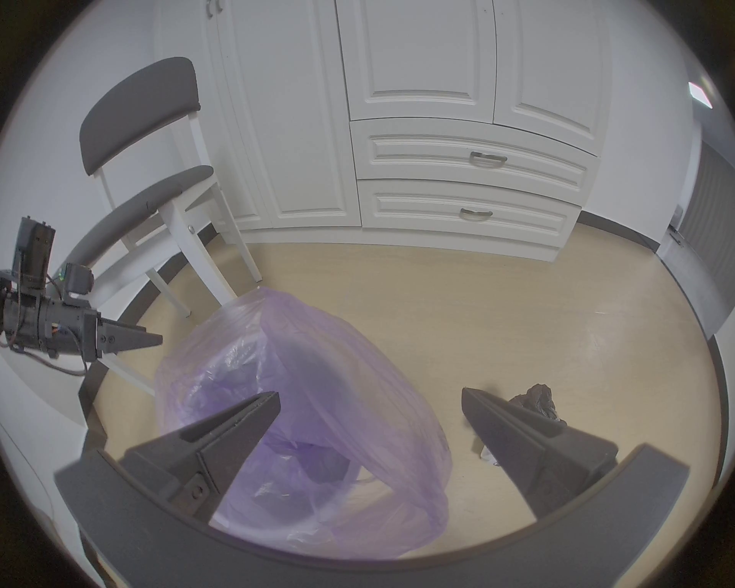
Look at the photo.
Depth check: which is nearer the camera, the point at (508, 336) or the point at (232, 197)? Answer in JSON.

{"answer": "point at (508, 336)"}

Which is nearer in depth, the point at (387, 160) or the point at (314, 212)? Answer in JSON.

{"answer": "point at (387, 160)"}

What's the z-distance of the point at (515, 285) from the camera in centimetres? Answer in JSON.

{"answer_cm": 57.4}

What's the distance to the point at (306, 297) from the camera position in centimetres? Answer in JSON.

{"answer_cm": 61.8}

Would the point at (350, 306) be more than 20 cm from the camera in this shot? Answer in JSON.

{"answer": true}

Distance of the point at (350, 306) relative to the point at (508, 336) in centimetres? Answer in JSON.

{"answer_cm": 44.8}

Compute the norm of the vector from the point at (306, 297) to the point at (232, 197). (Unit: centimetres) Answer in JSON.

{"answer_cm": 58.8}

